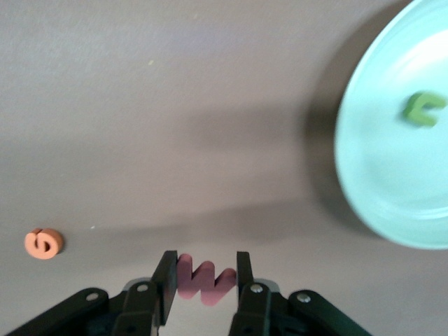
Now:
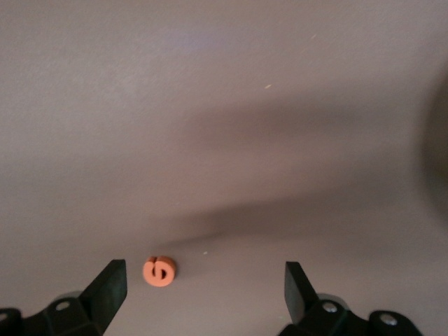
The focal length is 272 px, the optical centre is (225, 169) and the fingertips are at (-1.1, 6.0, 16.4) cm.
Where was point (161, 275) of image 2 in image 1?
[45, 248]
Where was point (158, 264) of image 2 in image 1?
[41, 236]
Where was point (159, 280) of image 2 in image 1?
[42, 252]
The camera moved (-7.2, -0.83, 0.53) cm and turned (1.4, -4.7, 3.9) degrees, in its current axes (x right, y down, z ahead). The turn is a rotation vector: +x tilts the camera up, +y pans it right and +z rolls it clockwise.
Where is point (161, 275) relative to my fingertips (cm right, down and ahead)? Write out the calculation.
Same point in image 1: (45, 248)
Lens distortion: small
Corrected for the turn = (45, 248) rotated by (-1.4, 4.7, -3.9) degrees = (80, 262)
Disparity in x = 80 - 161 = -81 px
Pixels from centre = 80 - 225 = -145 px
Depth = (focal length * move right - pixels from centre * move ahead) / disparity = (272 * (-7.2) - (-145) * 0.53) / (-81) = (-1958.4 - (-76.85)) / (-81) = -1881.55 / (-81) = 23.2 cm
Right of the camera = (x - centre x) * depth / focal length = (161 - 225) * 23.2 / 272 = -5.5 cm
Down from the camera = (y - centre y) * depth / focal length = (275 - 169) * 23.2 / 272 = 9.0 cm
Offset = (right, down, depth) - fingertips = (-5.5, 9.0, 23.2) - (-1.1, 6.0, 16.4) = (-4.4, 3.0, 6.8) cm
Would the fingertips close on that exact spot? no
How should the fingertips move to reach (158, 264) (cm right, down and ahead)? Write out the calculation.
Same point in image 1: (41, 236)
Lens distortion: small
Corrected for the turn = (41, 236) rotated by (-1.4, 4.7, -3.9) degrees = (76, 251)
Disparity in x = 76 - 158 = -82 px
Pixels from centre = 76 - 225 = -149 px
Depth = (focal length * move right - pixels from centre * move ahead) / disparity = (272 * (-7.2) - (-149) * 0.53) / (-82) = (-1958.4 - (-78.97)) / (-82) = -1879.43 / (-82) = 22.9 cm
Right of the camera = (x - centre x) * depth / focal length = (158 - 225) * 22.9 / 272 = -5.6 cm
Down from the camera = (y - centre y) * depth / focal length = (264 - 169) * 22.9 / 272 = 8.0 cm
Offset = (right, down, depth) - fingertips = (-5.6, 8.0, 22.9) - (-1.1, 6.0, 16.4) = (-4.5, 2.0, 6.5) cm
Would the fingertips close on that exact spot? no
